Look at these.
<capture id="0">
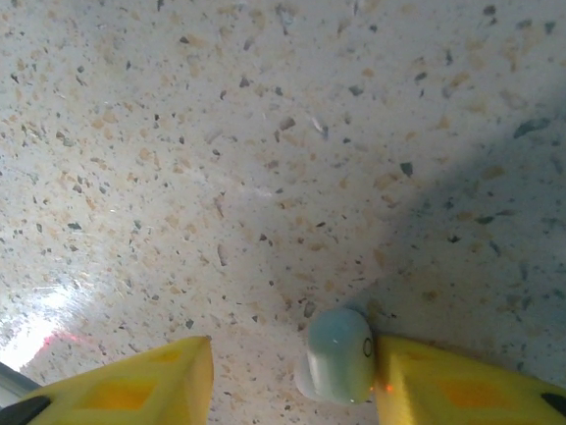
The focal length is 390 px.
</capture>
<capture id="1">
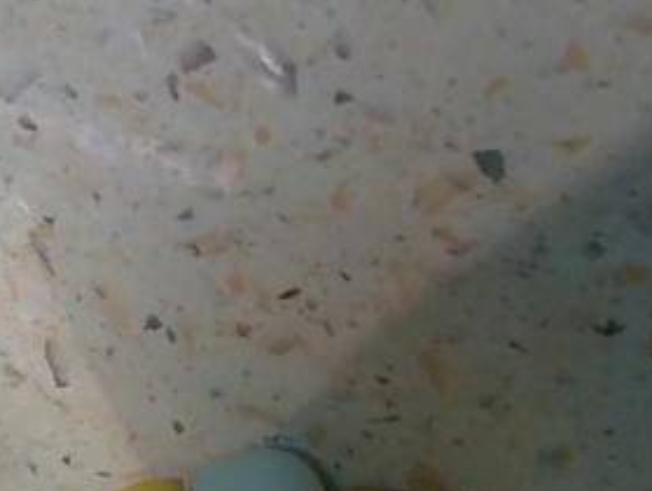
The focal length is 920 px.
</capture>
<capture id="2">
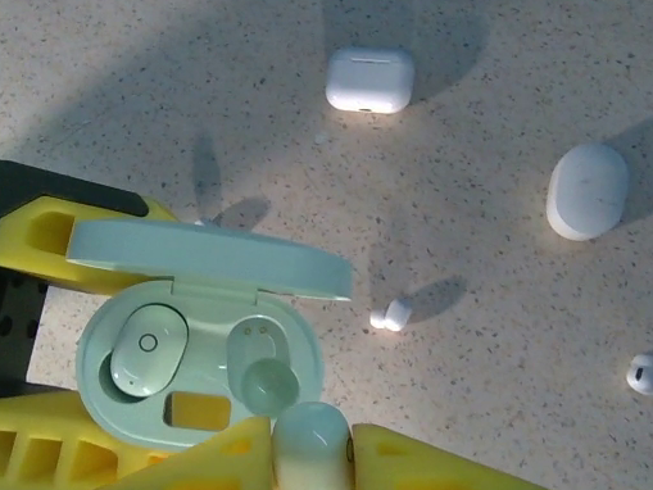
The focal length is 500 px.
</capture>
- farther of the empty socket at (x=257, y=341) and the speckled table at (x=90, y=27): speckled table
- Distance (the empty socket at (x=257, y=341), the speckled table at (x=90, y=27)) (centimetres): 37.9
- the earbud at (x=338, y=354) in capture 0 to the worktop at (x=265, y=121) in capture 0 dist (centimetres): 5.3
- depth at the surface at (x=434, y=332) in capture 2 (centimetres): 32.1
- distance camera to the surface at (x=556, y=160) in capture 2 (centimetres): 34.1
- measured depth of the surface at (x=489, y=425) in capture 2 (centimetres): 30.6
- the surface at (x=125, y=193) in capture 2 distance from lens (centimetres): 12.8
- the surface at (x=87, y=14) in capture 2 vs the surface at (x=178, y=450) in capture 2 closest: surface at (x=178, y=450) in capture 2
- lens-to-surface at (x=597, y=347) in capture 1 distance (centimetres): 7.8
